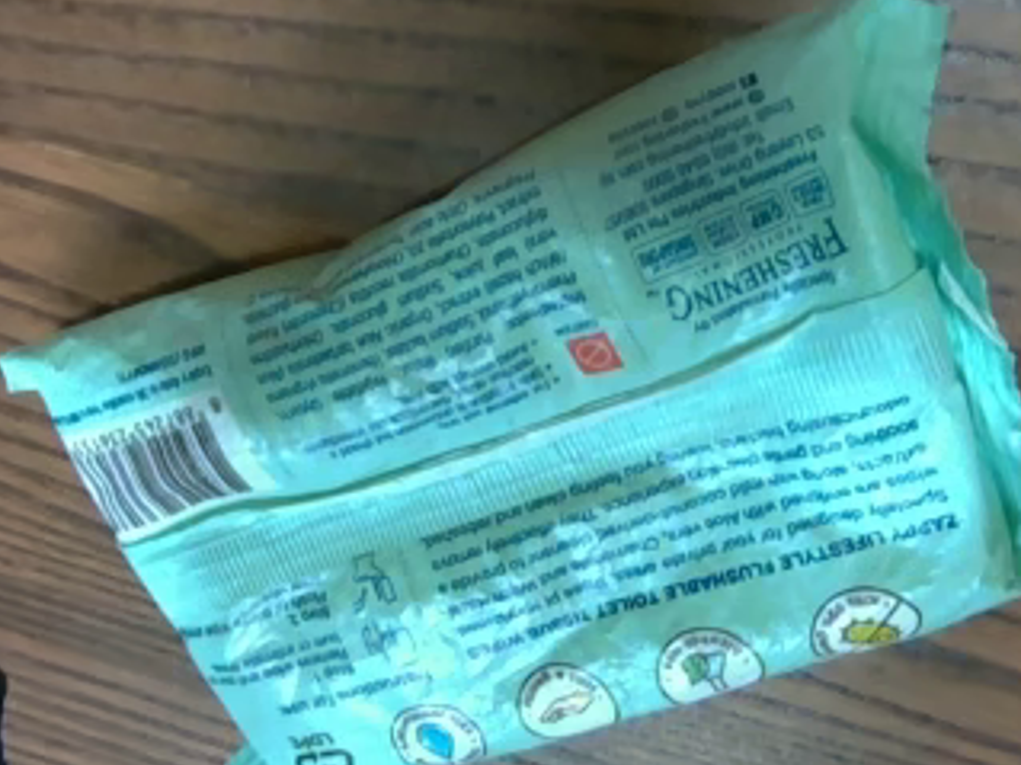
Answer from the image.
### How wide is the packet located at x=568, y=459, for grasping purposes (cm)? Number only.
6.8

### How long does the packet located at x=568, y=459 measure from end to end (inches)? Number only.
4.4

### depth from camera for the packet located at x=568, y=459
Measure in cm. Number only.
12.2

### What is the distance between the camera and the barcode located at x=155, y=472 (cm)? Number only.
13.1

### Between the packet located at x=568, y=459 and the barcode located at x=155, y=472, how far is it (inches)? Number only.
2.1

